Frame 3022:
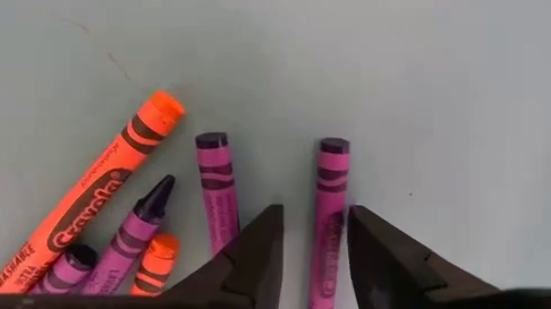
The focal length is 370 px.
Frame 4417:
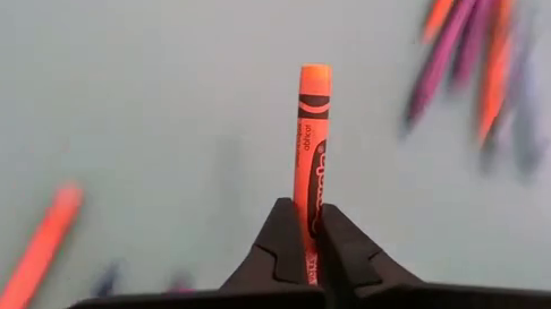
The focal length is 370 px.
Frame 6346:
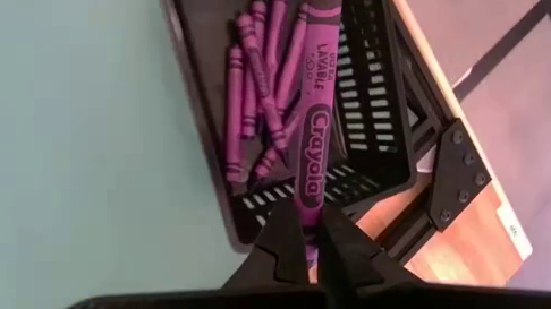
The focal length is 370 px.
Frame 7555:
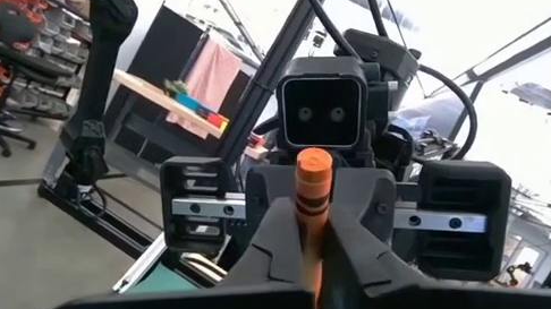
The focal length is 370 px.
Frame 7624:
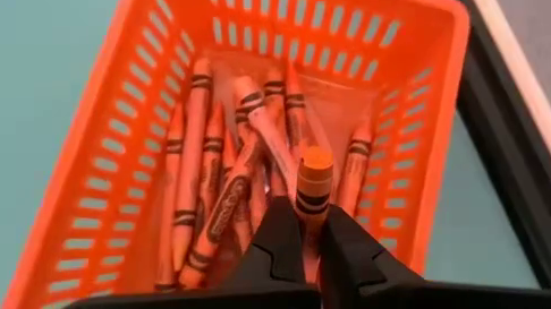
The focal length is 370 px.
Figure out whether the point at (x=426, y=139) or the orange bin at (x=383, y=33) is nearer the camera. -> the point at (x=426, y=139)
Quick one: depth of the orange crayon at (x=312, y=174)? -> approx. 8.7 cm
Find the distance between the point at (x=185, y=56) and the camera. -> approx. 16.3 cm
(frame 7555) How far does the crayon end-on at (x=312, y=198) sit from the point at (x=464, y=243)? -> approx. 16.1 cm
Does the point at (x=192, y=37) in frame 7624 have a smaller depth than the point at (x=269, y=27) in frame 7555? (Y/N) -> Y
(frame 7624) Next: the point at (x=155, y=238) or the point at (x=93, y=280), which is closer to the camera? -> the point at (x=93, y=280)
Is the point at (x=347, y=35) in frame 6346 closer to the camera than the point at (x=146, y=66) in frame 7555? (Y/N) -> Y
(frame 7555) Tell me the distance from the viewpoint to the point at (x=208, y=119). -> approx. 273.6 cm
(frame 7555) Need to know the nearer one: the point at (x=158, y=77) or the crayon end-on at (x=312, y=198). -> the crayon end-on at (x=312, y=198)
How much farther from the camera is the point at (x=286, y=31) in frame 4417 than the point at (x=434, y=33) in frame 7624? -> 3.4 cm
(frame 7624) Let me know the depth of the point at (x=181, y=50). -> approx. 15.9 cm
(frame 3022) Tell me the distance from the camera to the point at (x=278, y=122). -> approx. 10.2 cm
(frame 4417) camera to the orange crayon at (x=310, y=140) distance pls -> approx. 9.6 cm
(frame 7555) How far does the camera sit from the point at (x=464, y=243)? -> approx. 21.1 cm
